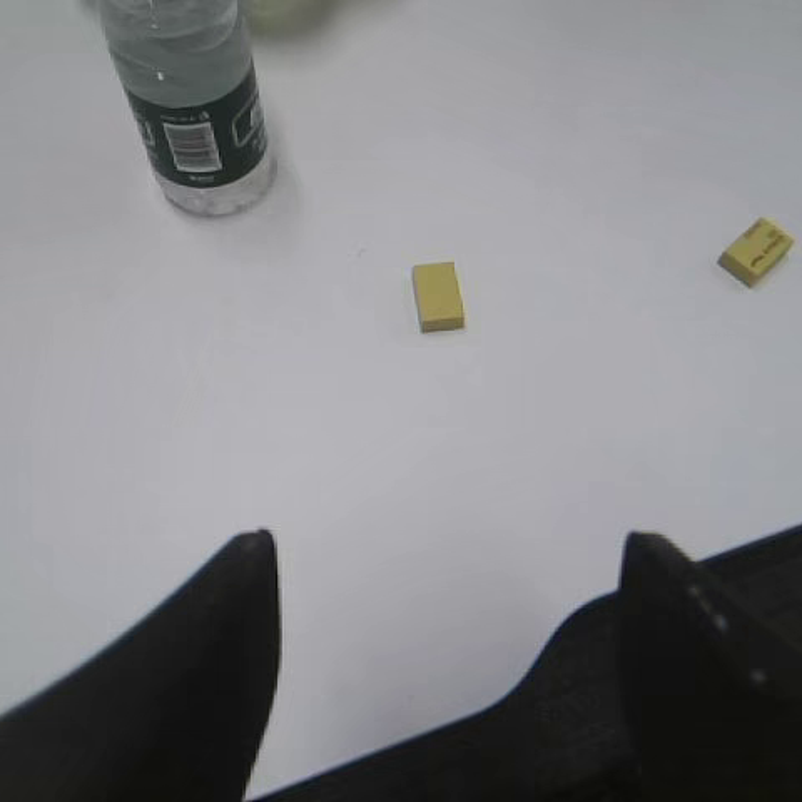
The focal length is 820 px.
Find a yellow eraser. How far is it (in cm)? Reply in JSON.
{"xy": [764, 243], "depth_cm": 41.7}
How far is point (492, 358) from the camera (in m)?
0.393
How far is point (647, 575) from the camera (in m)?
0.103
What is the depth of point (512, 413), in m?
0.380
